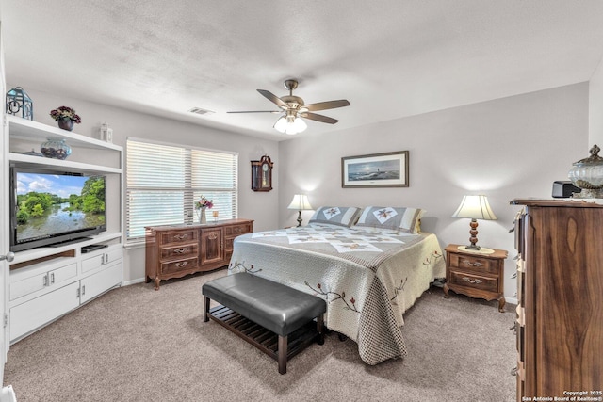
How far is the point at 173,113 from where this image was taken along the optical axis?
360 centimetres

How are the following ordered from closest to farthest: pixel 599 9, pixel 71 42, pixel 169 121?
pixel 599 9, pixel 71 42, pixel 169 121

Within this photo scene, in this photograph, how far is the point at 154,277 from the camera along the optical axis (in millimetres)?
3393

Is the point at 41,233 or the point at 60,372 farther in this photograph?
the point at 41,233

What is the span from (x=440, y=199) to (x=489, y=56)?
187 centimetres

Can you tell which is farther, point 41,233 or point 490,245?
point 490,245

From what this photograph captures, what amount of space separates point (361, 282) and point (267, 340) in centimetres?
91

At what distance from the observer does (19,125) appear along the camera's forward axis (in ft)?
7.18

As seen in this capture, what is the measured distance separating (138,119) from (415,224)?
13.5ft

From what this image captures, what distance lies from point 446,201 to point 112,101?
4.51 m

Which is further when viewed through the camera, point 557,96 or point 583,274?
point 557,96

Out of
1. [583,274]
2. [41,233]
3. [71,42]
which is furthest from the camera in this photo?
[41,233]

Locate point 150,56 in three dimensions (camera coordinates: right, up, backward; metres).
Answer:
(-1.27, 1.21, -2.13)

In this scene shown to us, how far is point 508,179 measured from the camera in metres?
3.01

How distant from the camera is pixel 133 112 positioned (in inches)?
139

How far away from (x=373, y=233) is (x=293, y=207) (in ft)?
5.77

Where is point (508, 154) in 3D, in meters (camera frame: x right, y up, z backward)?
(2.46, 0.55, -3.00)

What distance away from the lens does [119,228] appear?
3.44 metres

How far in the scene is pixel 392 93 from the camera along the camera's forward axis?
293 centimetres

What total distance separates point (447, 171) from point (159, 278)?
4.11m

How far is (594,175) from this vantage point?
47.4 inches

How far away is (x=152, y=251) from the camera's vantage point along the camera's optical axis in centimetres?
348

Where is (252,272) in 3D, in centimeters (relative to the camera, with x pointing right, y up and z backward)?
(-53, -76, -270)
